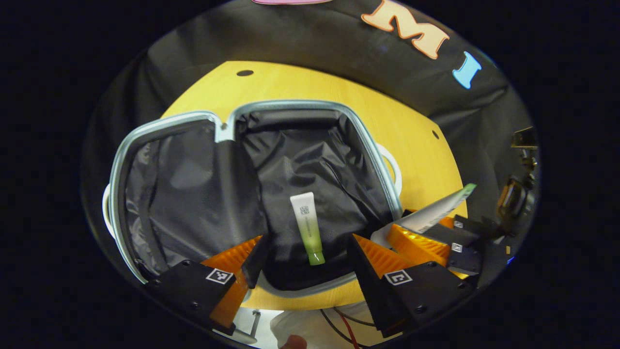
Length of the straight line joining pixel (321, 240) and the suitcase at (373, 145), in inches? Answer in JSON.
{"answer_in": 7.9}

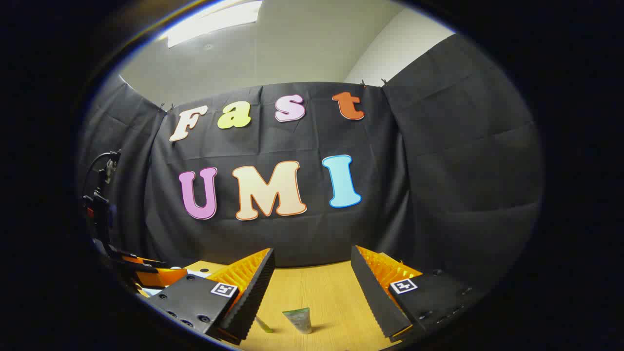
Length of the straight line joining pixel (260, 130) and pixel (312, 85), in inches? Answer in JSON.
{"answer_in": 22.7}

